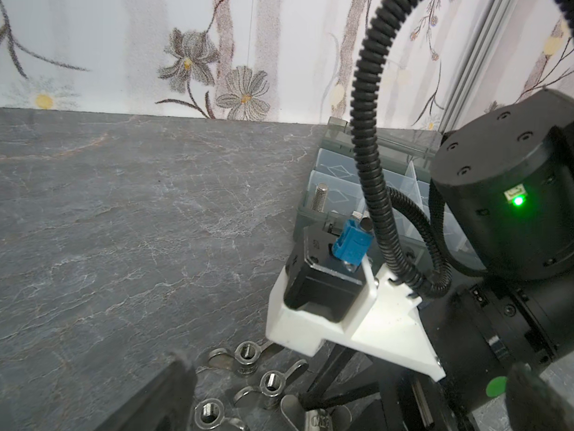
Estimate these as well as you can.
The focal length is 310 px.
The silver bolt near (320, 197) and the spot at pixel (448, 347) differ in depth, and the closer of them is the spot at pixel (448, 347).
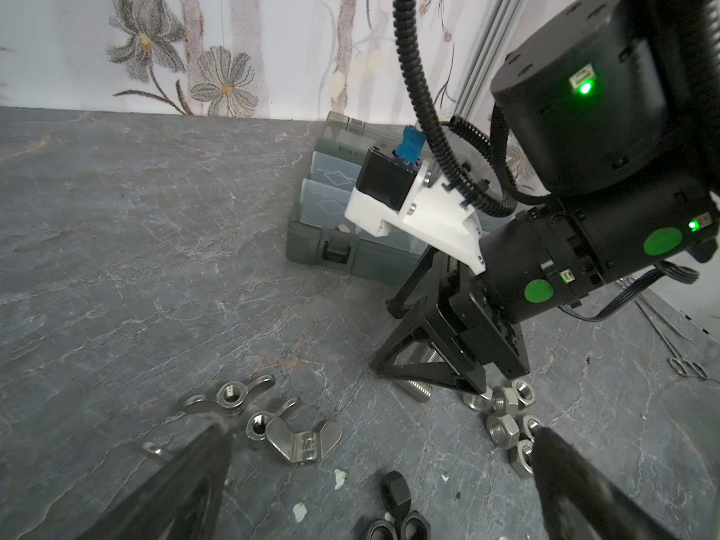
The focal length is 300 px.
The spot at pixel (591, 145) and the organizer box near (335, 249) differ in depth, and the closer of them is the spot at pixel (591, 145).
